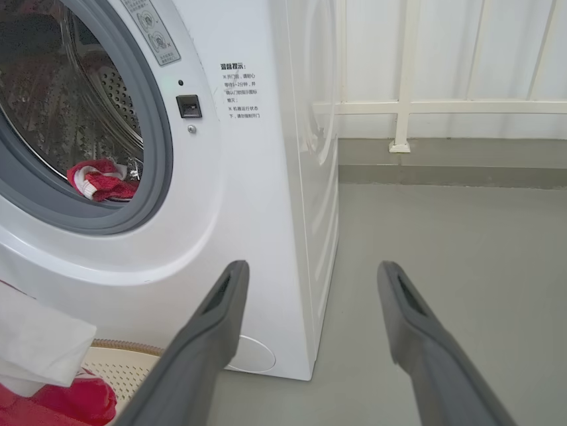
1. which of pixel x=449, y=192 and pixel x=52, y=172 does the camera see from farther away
Pixel x=449, y=192, I'd say.
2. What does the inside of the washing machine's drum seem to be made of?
Shiny metal
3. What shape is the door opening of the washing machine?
Round
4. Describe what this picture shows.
A gripper's two grey fingers are in front of a white front-loading washing machine with a red and white cloth inside, next to a basket of laundry on a grey floor with a white railing behind.
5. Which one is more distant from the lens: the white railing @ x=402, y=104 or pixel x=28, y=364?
The more distant is the white railing @ x=402, y=104.
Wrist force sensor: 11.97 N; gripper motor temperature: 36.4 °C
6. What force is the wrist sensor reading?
11.97 N
